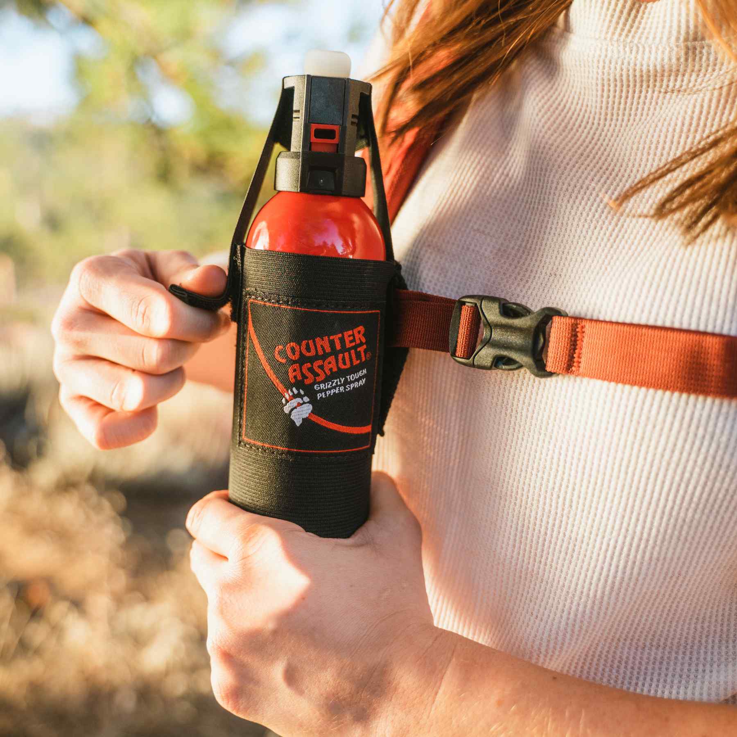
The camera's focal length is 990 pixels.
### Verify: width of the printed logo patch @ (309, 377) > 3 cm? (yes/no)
yes

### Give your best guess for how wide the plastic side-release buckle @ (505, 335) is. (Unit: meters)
0.025 m

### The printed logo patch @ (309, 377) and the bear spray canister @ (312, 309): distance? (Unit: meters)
0.026 m

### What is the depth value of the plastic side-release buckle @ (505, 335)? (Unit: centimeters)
37.5 cm

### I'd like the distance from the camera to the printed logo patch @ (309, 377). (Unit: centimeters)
37.6 cm

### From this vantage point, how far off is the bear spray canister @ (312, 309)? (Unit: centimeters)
37.2 cm

